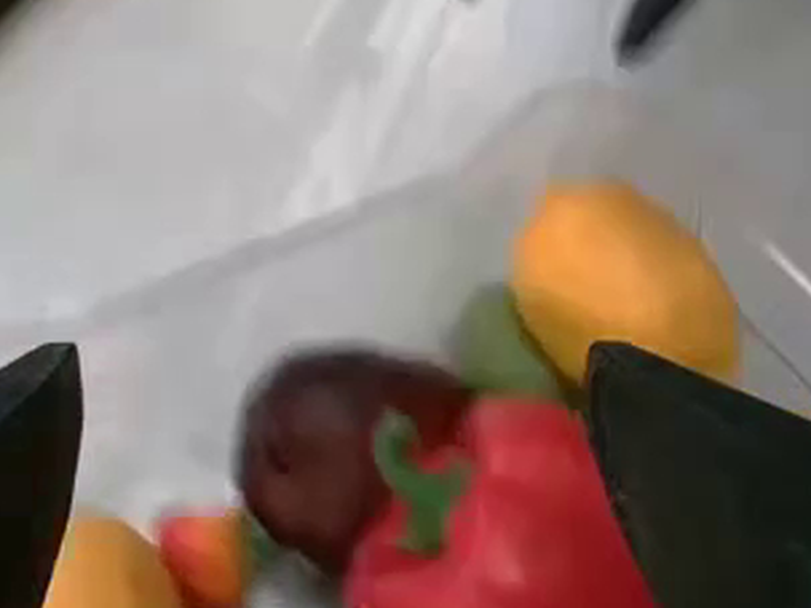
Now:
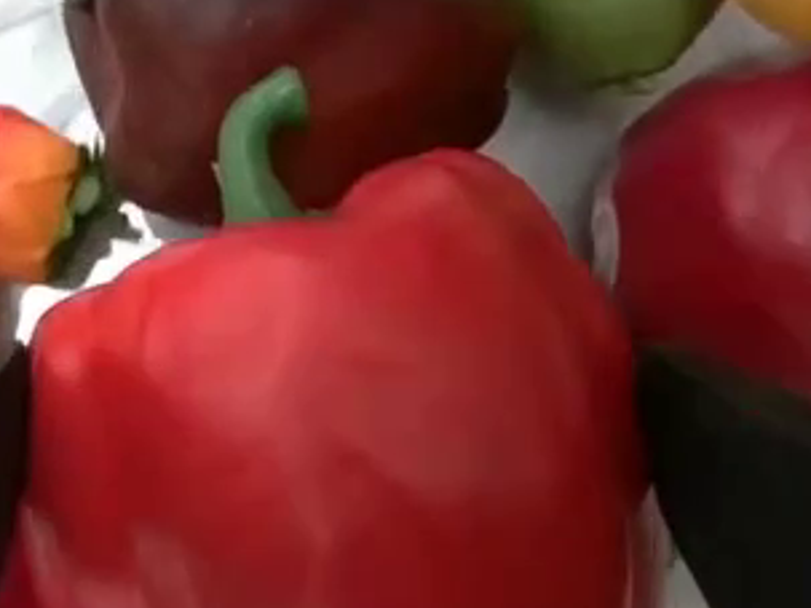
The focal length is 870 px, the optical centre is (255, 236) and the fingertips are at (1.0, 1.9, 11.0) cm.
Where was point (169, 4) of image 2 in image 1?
[316, 426]
